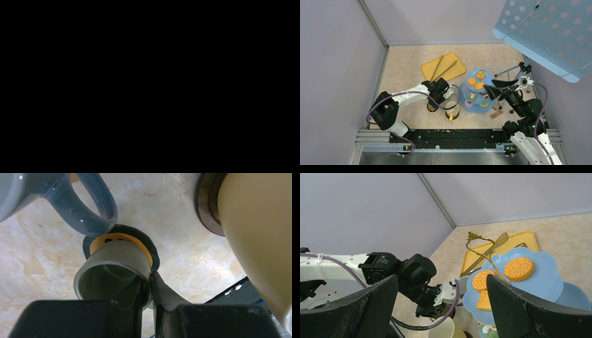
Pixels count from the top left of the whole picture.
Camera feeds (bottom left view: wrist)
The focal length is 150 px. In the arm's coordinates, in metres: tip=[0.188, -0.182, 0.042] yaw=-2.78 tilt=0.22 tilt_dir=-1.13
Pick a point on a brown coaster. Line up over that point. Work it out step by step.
Brown coaster: pixel (205, 205)
Spot straight below the gripper: (149, 258)
Gap right in the picture ≈ 0.051 m
Gap up in the picture ≈ 0.061 m
Picture right, in the arm's axes = (cos(yaw), sin(yaw)) = (cos(-2.78), sin(-2.78)) = (-0.935, -0.354)
Picture up, in the arm's axes = (-sin(yaw), cos(yaw)) = (0.354, -0.935)
Move = gap right × picture right + gap up × picture up = 0.051 × (-0.935, -0.354) + 0.061 × (0.354, -0.935) = (-0.026, -0.075) m
Goal = tip + move = (0.188, -0.182) + (-0.026, -0.075) = (0.162, -0.257) m
Length of the move = √((-0.026)² + (-0.075)²) = 0.079 m
Lined up to begin with (within 0.02 m)? 0.079 ≥ 0.02, so no
